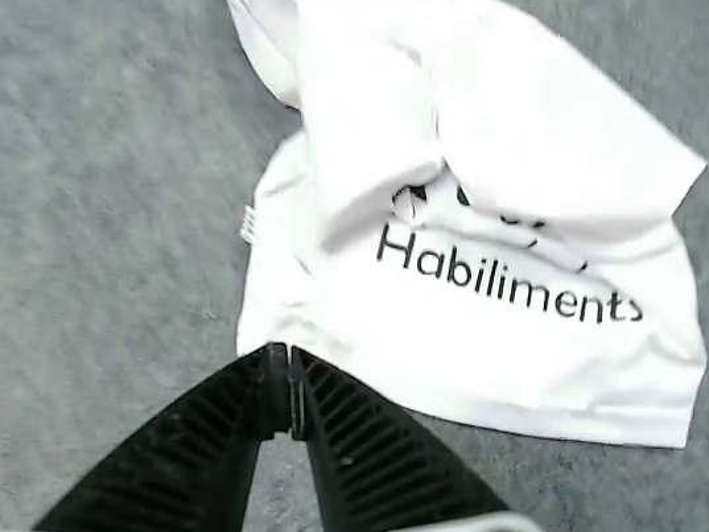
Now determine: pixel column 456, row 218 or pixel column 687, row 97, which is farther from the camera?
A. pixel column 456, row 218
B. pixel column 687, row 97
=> B. pixel column 687, row 97
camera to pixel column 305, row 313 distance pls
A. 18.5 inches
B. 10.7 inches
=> B. 10.7 inches
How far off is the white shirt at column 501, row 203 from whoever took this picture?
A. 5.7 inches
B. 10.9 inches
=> B. 10.9 inches
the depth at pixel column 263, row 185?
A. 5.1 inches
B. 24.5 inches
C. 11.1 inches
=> C. 11.1 inches
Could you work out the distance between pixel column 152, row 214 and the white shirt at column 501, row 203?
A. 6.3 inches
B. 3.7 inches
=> A. 6.3 inches
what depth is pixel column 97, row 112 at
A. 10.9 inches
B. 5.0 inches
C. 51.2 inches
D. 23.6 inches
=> A. 10.9 inches
